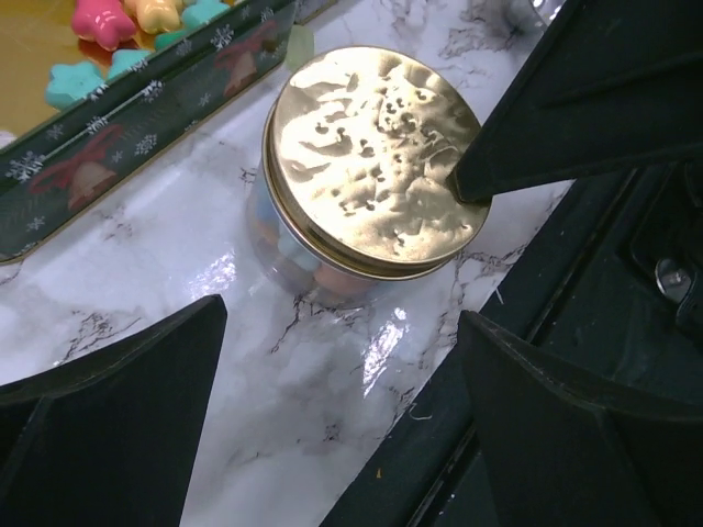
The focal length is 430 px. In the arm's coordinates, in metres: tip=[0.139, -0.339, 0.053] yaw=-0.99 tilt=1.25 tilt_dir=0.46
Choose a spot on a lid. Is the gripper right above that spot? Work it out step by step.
Lid: at (374, 165)
Going straight down, the gripper lands at: (308, 342)
Gap right in the picture ≈ 0.003 m
Gap up in the picture ≈ 0.046 m
Picture right, in the arm's axes = (cos(yaw), sin(yaw)) = (cos(-0.99), sin(-0.99)) = (0.549, -0.836)
Picture up, in the arm's axes = (-sin(yaw), cos(yaw)) = (0.836, 0.549)
Move = gap right × picture right + gap up × picture up = 0.003 × (0.549, -0.836) + 0.046 × (0.836, 0.549) = (0.040, 0.023) m
Target = tip + move = (0.139, -0.339) + (0.040, 0.023) = (0.179, -0.316) m
Distance to move = √(0.040² + 0.023²) = 0.046 m
Lined up (within 0.02 m)? 0.046 ≥ 0.02, so no
